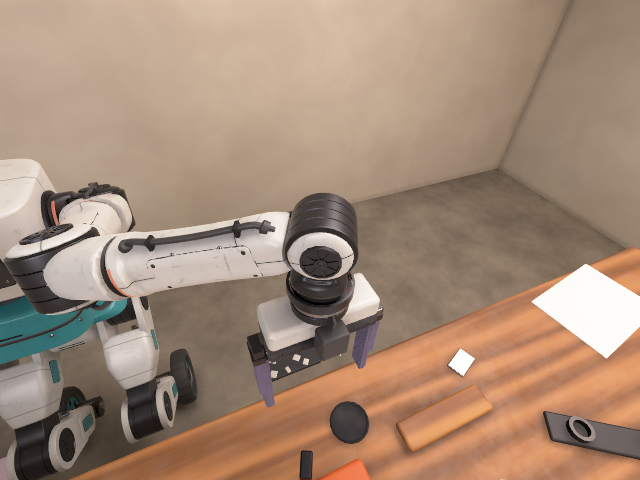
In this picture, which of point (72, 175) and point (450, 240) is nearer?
point (72, 175)

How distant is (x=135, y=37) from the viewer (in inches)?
51.94

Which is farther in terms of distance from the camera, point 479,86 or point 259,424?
point 479,86

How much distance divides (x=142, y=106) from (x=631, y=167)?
2.708m

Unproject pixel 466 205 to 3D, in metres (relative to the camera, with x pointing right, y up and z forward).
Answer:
(1.068, 0.252, 2.417)

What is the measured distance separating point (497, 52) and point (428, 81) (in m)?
0.510

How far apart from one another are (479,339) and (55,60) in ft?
5.630

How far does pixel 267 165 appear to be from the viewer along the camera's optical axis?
1.920 metres

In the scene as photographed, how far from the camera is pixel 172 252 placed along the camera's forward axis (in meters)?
0.296

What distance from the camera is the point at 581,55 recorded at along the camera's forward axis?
6.808 feet

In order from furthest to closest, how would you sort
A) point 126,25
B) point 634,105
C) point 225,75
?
point 634,105 → point 225,75 → point 126,25

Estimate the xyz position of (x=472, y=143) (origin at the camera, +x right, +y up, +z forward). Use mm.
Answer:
(1156, 732, 2515)

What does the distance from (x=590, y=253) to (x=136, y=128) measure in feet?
8.722

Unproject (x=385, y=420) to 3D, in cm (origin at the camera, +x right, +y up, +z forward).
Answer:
(11.6, -32.0, 58.8)

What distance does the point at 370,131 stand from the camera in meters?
2.064

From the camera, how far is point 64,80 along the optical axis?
4.310ft

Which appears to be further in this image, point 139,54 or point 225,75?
point 225,75

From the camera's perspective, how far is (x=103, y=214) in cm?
51.6

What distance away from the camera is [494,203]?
2.447m

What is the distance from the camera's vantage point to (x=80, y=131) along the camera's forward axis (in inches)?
56.81

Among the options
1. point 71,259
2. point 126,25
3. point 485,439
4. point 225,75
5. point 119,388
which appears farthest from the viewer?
point 225,75

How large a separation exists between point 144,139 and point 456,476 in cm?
170.3

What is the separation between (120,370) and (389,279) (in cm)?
134.0
